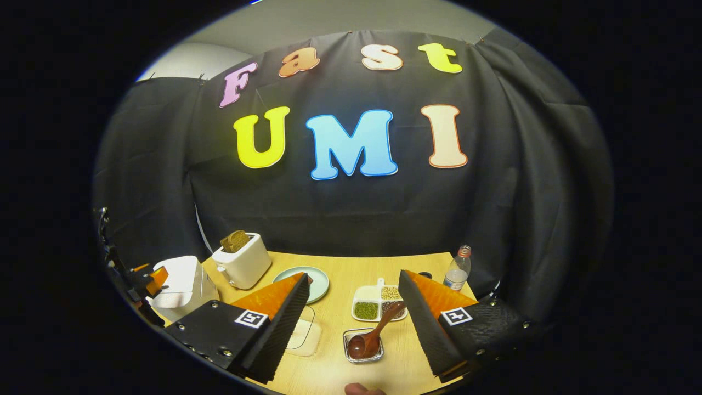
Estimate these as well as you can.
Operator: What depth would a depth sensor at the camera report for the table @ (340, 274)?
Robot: 609 mm
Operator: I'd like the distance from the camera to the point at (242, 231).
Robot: 594 mm
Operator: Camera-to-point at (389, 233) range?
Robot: 737 mm
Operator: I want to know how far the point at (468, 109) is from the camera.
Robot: 547 mm
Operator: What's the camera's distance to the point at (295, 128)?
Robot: 692 mm
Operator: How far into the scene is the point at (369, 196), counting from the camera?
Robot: 715 mm
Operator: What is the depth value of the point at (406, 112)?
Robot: 613 mm
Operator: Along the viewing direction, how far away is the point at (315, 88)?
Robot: 637 mm
